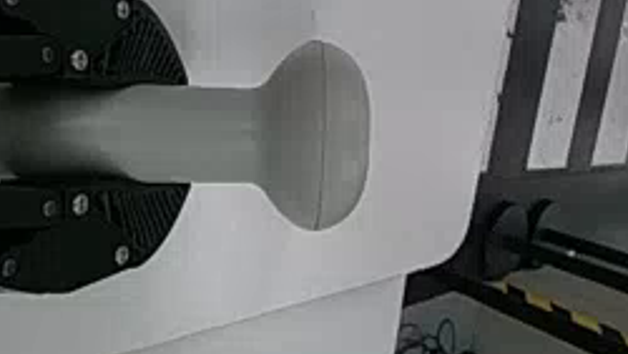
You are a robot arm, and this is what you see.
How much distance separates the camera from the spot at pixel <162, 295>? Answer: 28.7 cm
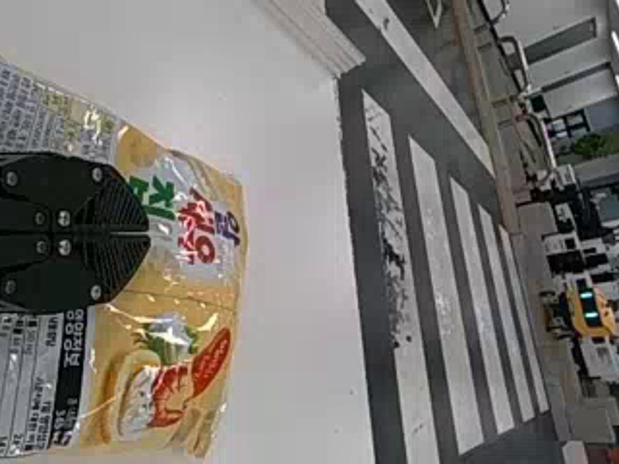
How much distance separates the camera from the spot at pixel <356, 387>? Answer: 43.6 cm
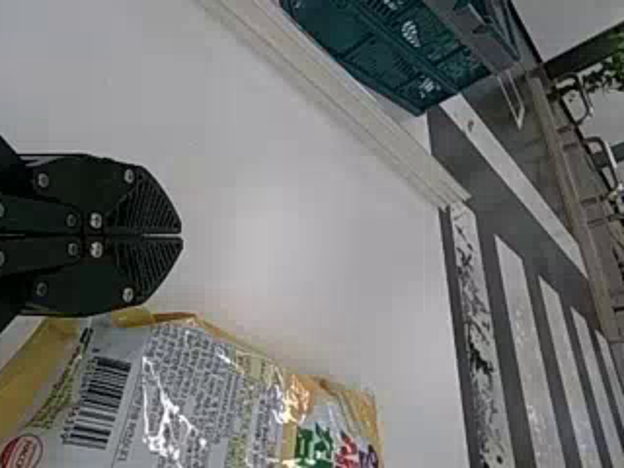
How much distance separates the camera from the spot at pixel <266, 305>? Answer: 31.0 cm
